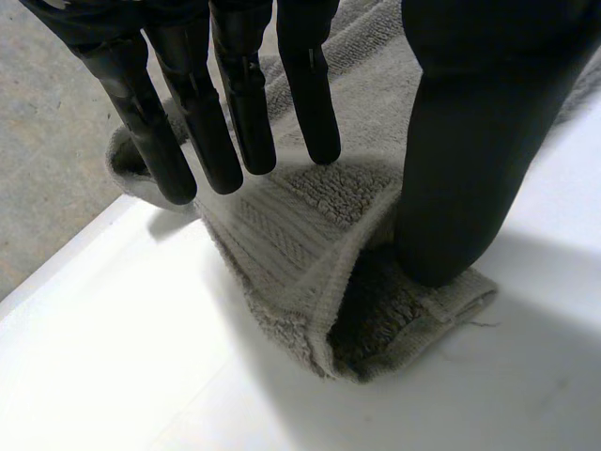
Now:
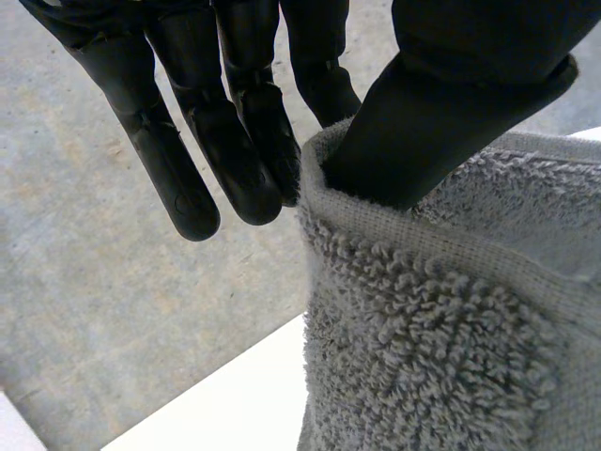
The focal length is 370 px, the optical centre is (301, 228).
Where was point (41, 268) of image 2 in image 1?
out of view
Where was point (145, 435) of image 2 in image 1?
[46, 270]
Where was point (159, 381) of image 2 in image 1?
[50, 221]
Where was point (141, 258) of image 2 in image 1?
out of view
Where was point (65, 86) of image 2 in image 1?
out of view
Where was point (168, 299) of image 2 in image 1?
[28, 127]
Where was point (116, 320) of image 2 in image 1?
out of view
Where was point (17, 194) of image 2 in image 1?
out of view
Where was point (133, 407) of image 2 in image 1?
[29, 251]
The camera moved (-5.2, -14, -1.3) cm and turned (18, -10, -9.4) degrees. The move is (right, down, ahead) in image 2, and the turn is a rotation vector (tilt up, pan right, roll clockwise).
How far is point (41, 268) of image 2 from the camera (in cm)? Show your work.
Match in image 1: out of view, so can't triangulate
Estimated depth ≈ 56.7 cm
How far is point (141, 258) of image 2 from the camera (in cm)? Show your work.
Match in image 1: out of view, so can't triangulate
Estimated depth ≈ 61.0 cm
